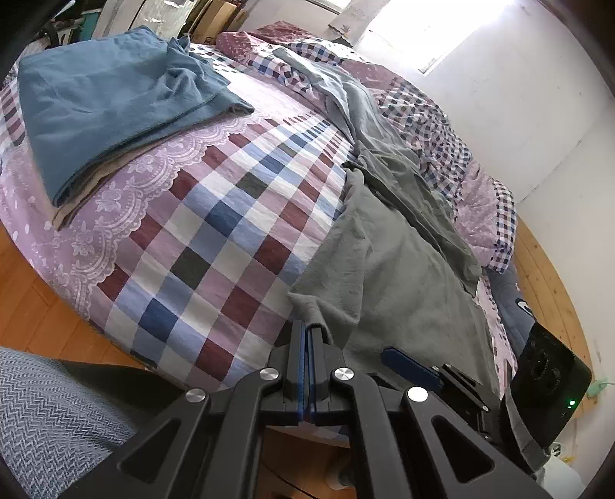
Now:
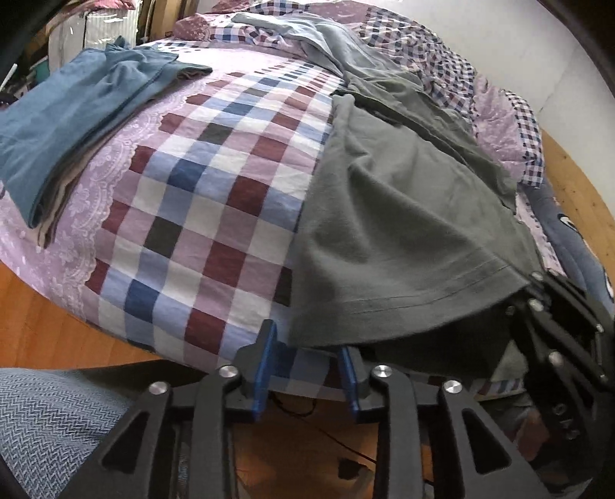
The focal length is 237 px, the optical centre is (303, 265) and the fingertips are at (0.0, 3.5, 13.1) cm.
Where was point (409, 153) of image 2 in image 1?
[398, 240]
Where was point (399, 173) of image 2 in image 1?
[387, 260]
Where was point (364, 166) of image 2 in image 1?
[365, 252]
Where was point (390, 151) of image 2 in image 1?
[384, 237]
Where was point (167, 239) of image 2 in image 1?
[194, 272]
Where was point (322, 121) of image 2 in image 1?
[336, 197]
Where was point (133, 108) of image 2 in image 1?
[183, 125]
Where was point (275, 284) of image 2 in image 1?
[277, 332]
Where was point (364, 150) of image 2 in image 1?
[365, 235]
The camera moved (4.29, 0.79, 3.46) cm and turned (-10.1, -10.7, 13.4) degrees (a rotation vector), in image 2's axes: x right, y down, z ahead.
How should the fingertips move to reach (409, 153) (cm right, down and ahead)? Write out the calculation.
In image 1: (398, 240)
Lens distortion: too large to triangulate
Estimated depth: about 21.5 cm
Right of the camera: about 11.4 cm
Down from the camera: about -12.1 cm
Offset = (right, down, depth) - fingertips = (11.4, -12.1, 21.5) - (0.0, 3.5, 13.1) = (11.4, -15.6, 8.4) cm
Between the fingers? no
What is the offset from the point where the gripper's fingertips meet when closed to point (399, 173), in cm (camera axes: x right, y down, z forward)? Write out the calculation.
In image 1: (387, 260)
Lens distortion: too large to triangulate
Estimated depth: about 18.7 cm
Right of the camera: about 8.6 cm
Down from the camera: about -8.2 cm
Offset = (right, down, depth) - fingertips = (8.6, -8.2, 18.7) - (0.0, 3.5, 13.1) = (8.6, -11.7, 5.6) cm
Between the fingers? no
